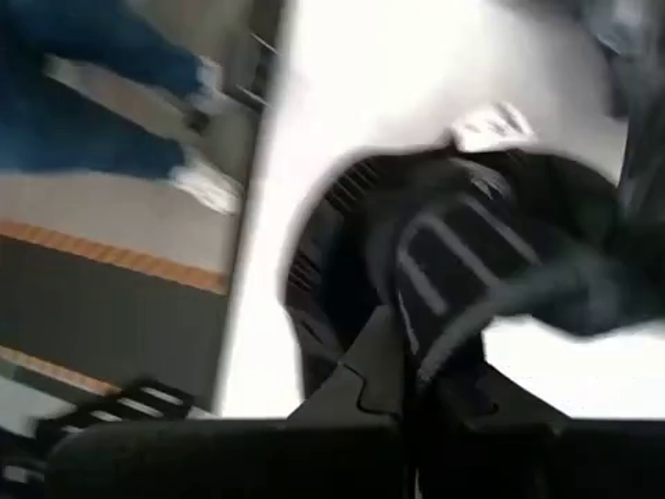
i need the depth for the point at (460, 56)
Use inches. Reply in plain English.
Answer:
The distance between the lens and the point at (460, 56) is 13.3 inches.
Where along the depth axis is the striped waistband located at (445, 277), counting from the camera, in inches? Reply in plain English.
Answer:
The range from the camera to the striped waistband located at (445, 277) is 3.6 inches.
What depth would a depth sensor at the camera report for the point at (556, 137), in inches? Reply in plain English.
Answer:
Along the camera's viewing axis, the point at (556, 137) is 12.6 inches out.
